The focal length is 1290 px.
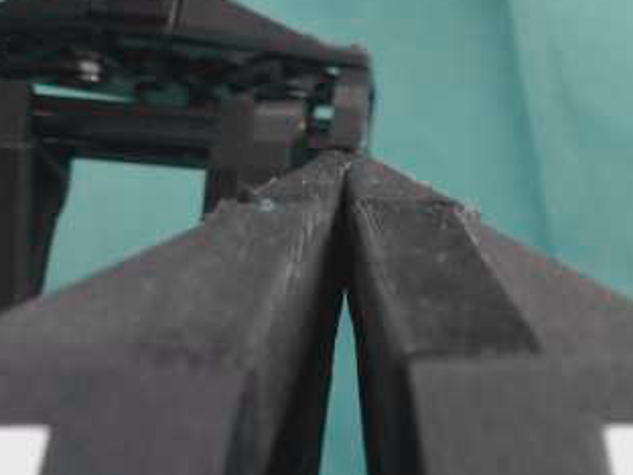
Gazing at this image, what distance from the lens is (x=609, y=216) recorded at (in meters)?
0.493

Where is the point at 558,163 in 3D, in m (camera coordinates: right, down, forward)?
(0.096, -0.029, 0.511)

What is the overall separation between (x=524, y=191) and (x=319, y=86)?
0.609ft

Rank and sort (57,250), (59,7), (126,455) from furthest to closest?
1. (57,250)
2. (59,7)
3. (126,455)

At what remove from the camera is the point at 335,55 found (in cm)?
33.1

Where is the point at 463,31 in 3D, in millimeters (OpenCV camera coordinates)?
(66, -92, 570)

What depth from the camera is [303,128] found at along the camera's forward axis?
1.027 feet

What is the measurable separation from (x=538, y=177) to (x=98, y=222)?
171 mm

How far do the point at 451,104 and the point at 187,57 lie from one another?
0.223 metres

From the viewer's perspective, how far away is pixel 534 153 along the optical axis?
51.4 cm

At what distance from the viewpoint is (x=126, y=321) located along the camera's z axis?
0.068 meters

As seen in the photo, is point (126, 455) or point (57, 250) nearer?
point (126, 455)

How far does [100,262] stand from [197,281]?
40.4 centimetres

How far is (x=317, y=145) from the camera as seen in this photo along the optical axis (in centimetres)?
32.2

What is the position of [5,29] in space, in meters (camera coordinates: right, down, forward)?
(-0.079, -0.053, 0.327)

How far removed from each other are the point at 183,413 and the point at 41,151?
28.6cm

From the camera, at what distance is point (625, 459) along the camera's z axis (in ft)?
0.178

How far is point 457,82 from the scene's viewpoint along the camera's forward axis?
54.5 centimetres

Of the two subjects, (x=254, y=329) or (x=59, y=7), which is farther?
(x=59, y=7)

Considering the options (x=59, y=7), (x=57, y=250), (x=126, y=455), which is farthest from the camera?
(x=57, y=250)

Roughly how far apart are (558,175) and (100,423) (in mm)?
464

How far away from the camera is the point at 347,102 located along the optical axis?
0.325 m

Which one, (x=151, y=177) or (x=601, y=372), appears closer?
(x=601, y=372)
